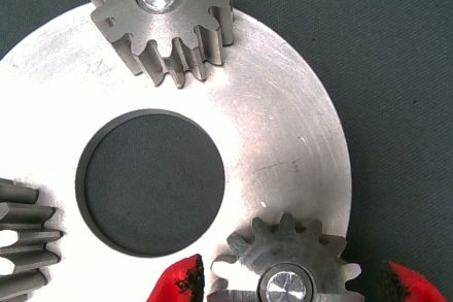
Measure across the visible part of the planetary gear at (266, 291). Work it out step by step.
Physical size ~ 4.1 cm
Edges: (213, 290), (361, 295)
Size in the image = sqrt((361 - 213)**2 + (295 - 290)**2) = 148 px
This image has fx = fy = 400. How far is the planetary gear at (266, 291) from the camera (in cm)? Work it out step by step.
Distance = focal length * physical size / size in the image = 400 * 4.1 / 148 = 11.1 cm
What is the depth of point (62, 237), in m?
0.131
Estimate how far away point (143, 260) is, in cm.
13.2
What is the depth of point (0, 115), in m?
0.134
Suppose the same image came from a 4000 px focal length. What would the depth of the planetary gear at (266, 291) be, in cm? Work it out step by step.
Distance = focal length * physical size / size in the image = 4000 * 4.1 / 148 = 110.8 cm
